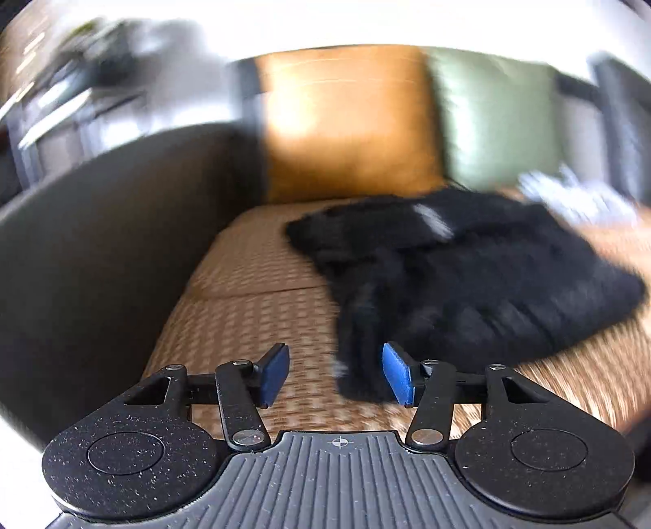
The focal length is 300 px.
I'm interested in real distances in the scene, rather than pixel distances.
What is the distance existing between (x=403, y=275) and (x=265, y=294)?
6.22 inches

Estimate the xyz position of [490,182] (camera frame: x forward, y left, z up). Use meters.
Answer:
(0.633, -0.375, 0.234)

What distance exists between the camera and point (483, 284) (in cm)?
28.9

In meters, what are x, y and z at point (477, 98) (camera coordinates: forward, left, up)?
(0.561, -0.338, 0.423)

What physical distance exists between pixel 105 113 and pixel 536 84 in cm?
131.6

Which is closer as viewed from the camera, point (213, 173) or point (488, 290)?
point (488, 290)

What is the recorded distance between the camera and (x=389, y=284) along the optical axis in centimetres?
30.2

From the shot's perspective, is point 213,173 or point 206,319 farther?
point 213,173

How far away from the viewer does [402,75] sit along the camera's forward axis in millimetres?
549

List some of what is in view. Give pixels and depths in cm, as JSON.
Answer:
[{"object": "orange cushion", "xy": [346, 122], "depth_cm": 58.6}, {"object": "green cushion", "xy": [496, 118], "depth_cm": 56.9}, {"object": "woven tan sofa seat", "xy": [252, 318], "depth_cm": 31.9}, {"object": "dark armrest", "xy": [102, 252], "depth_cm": 29.1}, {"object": "black fuzzy garment", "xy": [468, 277], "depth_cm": 30.0}]

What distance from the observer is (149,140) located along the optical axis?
449 mm

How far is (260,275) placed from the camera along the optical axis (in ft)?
1.283

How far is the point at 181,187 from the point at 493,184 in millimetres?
674

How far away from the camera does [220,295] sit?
1.197 ft

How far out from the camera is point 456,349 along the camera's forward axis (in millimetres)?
220

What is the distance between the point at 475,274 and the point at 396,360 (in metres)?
0.230

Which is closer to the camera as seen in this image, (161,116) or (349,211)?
(349,211)

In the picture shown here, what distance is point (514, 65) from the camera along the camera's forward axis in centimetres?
52.5
